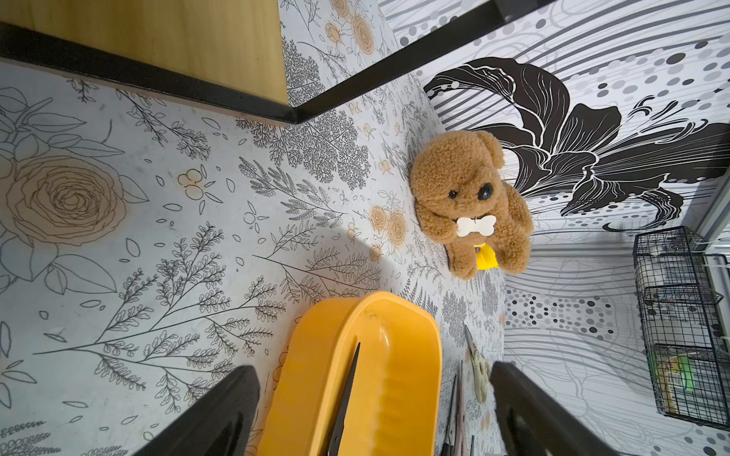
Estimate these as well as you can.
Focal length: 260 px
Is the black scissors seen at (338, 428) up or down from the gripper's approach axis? down
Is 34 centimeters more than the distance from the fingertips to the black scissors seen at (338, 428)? yes
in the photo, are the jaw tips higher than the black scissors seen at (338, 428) yes
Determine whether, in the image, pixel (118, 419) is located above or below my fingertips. below
